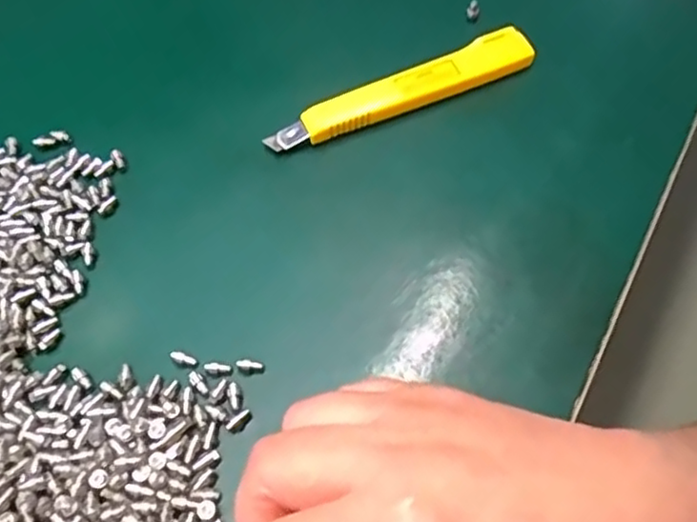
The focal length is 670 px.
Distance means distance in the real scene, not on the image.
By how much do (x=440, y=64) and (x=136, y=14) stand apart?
0.346 m

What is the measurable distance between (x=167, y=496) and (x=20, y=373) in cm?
7.7

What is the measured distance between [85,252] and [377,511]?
171 millimetres

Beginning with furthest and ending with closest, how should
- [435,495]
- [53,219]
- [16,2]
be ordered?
1. [16,2]
2. [53,219]
3. [435,495]

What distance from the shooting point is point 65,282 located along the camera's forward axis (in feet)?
0.903

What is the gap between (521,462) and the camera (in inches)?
7.57

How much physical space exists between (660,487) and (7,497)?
21.3 cm

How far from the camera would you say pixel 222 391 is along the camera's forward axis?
0.249m

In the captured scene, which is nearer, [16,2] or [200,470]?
[200,470]

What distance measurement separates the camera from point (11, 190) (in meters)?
0.298

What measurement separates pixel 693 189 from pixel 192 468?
3.184 ft

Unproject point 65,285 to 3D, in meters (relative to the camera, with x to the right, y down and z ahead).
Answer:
(-0.116, 0.010, 0.274)

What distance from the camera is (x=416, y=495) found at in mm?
179

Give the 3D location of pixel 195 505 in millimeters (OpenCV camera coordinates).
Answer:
(-53, 84, 230)

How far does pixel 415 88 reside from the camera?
0.998ft

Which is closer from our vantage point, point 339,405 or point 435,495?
point 435,495

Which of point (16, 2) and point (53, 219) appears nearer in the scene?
point (53, 219)

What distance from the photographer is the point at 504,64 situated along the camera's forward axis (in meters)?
0.315

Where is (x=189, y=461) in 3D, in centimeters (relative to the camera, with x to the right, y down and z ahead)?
(-5.7, 7.2, 23.8)

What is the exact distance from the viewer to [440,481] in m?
0.181

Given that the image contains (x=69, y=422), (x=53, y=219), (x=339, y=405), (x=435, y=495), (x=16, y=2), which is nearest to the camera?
(x=435, y=495)

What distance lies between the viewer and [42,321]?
0.872 ft

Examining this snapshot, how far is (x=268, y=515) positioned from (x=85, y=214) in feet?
0.522
